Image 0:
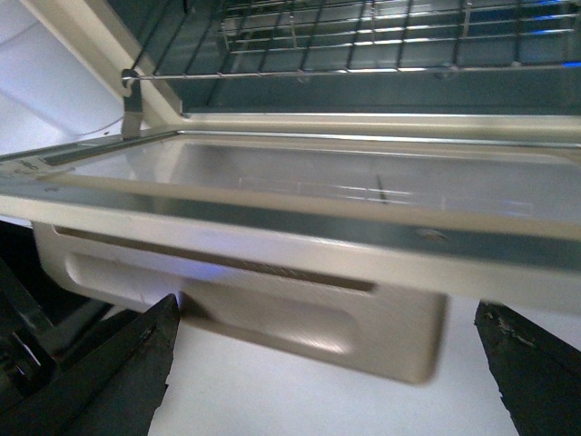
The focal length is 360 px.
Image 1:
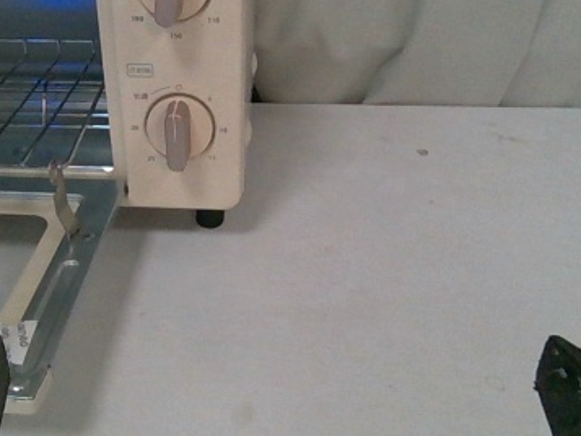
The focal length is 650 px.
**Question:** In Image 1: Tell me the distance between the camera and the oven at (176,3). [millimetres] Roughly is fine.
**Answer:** 291 millimetres

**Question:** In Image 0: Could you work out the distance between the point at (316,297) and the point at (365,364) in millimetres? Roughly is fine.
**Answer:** 22 millimetres

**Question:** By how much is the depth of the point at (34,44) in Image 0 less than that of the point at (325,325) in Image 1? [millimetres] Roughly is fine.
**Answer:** 82 millimetres

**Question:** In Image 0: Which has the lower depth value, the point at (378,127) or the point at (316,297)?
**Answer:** The point at (316,297)

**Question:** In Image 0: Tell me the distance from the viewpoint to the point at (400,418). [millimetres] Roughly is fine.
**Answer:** 184 millimetres

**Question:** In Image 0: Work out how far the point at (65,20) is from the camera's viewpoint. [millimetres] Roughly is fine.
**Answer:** 200 millimetres

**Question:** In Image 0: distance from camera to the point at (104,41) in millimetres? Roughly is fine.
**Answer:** 214 millimetres

